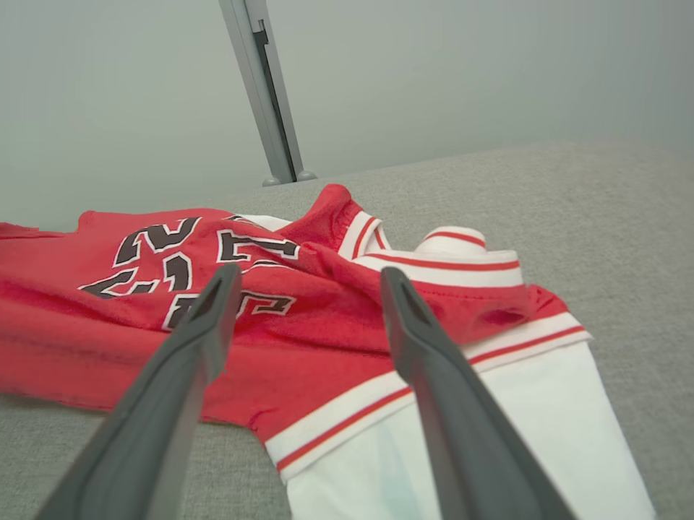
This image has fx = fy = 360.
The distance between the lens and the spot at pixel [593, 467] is 14.5cm.
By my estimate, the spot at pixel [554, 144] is 37.9cm from the camera.
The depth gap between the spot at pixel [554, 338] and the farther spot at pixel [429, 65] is 39.1cm.
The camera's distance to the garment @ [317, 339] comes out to 18.5cm.
